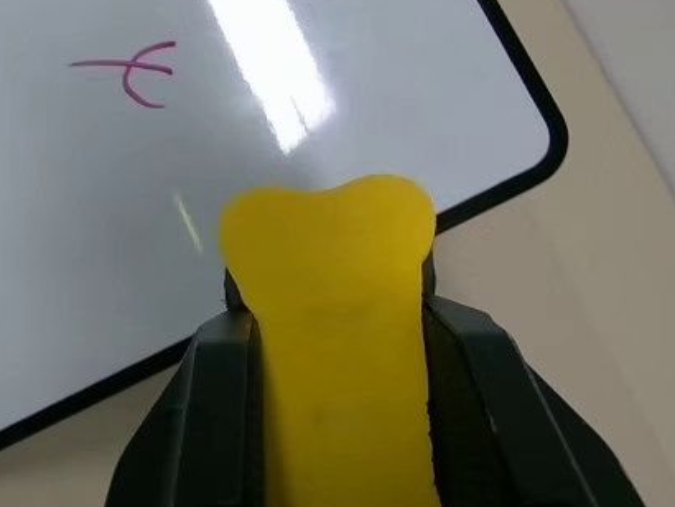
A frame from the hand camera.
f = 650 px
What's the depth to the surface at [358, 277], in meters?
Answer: 0.094 meters or so.
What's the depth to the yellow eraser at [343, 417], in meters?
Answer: 0.083 meters or so.
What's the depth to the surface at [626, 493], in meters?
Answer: 0.065 meters or so.
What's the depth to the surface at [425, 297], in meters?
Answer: 0.096 meters or so.
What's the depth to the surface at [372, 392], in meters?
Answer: 0.085 meters or so.
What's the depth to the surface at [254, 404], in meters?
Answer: 0.073 meters or so.
